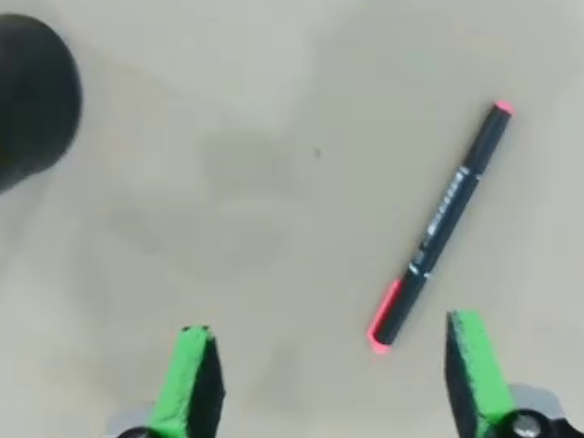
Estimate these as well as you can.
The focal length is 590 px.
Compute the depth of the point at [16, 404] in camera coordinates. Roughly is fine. about 33 cm
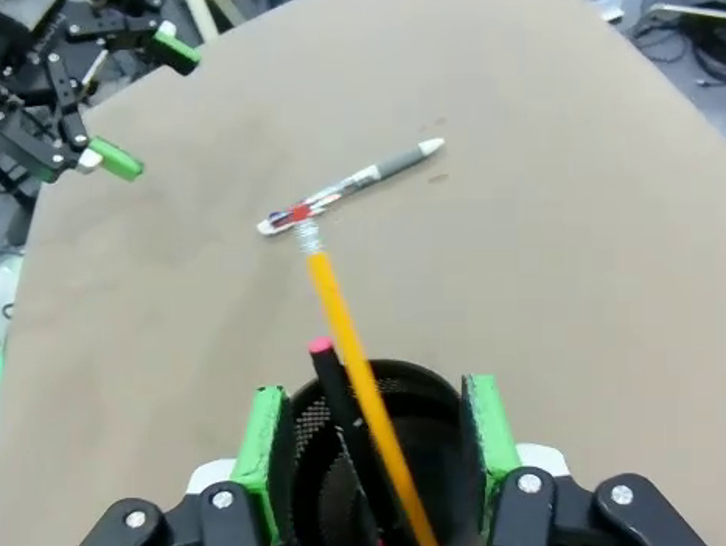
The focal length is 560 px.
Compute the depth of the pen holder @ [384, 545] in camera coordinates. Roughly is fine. about 19 cm
